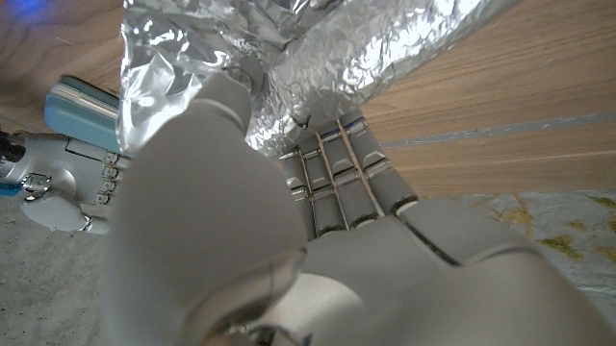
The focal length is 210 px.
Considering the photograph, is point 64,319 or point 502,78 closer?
point 502,78

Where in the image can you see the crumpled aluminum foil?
(386,48)

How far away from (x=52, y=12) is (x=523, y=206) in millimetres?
739

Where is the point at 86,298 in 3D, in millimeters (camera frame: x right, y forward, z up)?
(-613, 605, -312)

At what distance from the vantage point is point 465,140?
0.30 meters

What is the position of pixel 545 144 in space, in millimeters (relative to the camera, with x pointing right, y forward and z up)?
(336, 297, 43)

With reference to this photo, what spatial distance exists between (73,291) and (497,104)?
0.98 m

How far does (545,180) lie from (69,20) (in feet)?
2.29

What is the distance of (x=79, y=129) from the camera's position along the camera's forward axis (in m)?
0.26

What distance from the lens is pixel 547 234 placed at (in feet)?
1.32

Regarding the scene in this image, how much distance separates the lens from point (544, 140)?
289 mm

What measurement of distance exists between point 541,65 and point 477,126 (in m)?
0.09

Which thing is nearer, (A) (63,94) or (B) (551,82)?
(B) (551,82)

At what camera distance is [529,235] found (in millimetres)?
409

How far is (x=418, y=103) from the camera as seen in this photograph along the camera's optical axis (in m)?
0.25

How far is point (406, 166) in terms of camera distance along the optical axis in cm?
39.2

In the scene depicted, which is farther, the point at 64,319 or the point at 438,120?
the point at 64,319

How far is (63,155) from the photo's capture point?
304mm
